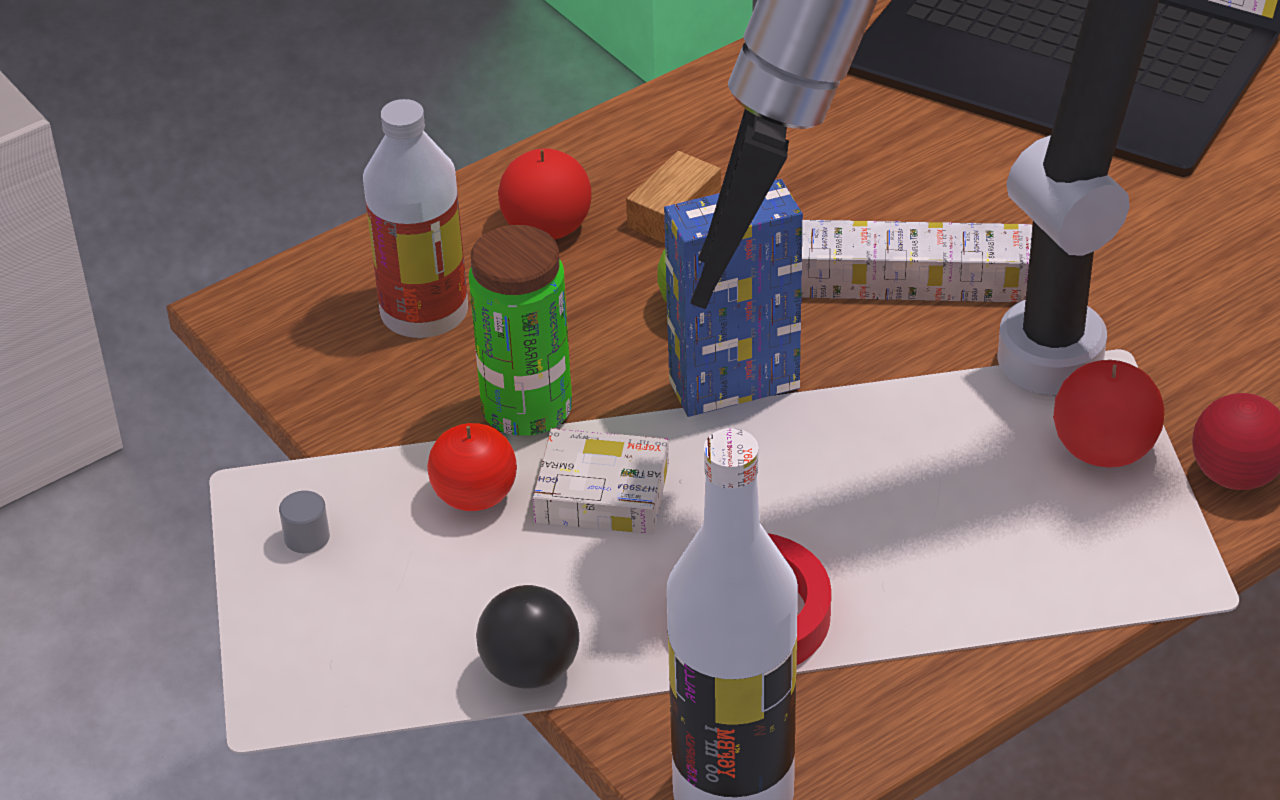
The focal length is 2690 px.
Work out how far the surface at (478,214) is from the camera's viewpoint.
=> 210 cm.
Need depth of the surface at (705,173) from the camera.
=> 208 cm.
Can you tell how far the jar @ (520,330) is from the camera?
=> 184 cm.
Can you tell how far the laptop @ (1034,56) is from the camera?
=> 221 cm.
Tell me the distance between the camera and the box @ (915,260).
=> 199 cm.
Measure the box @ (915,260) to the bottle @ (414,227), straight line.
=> 37 cm.
